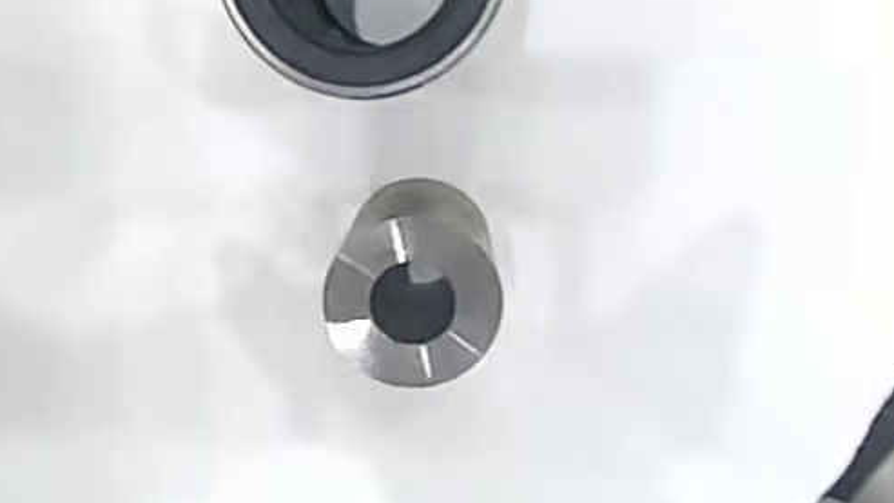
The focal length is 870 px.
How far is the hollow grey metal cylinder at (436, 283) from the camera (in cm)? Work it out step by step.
Real size: about 3.7 cm
Edge pixels: (325, 283), (499, 283)
Size in the image = 499 - 325 = 174 px
Distance from the camera = focal length * real size / size in the image = 870 * 3.7 / 174 = 18.5 cm
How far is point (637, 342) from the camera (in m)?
0.23
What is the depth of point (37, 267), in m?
0.24
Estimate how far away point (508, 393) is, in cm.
23.8
